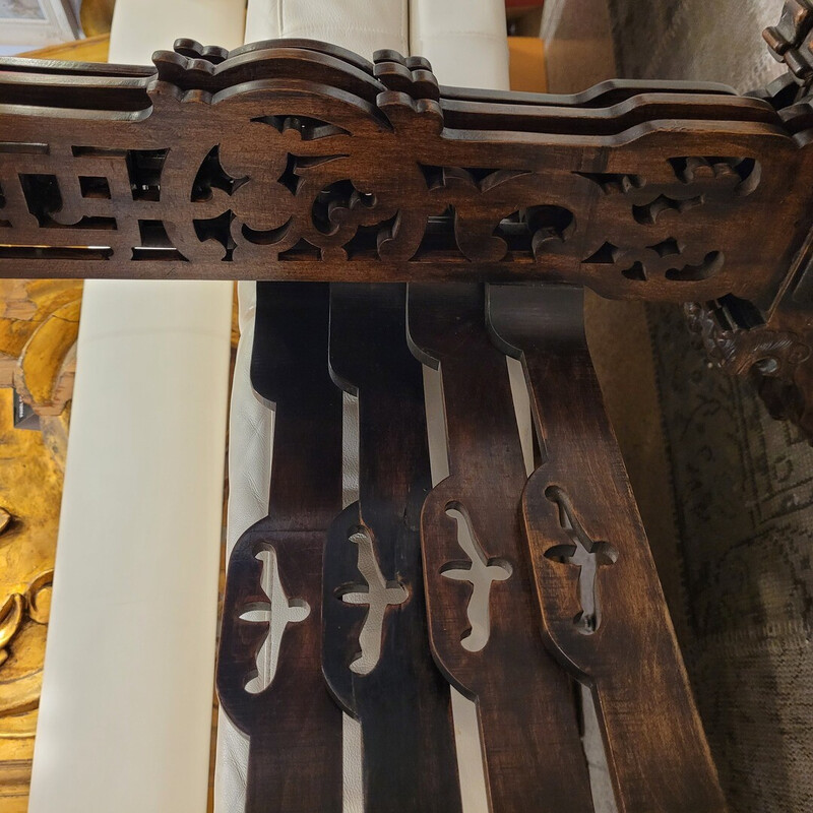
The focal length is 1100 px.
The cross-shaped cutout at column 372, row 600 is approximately 53 millimetres in width.
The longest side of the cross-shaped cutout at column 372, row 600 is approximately 110 millimetres.
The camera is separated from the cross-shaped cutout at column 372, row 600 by 812 millimetres.
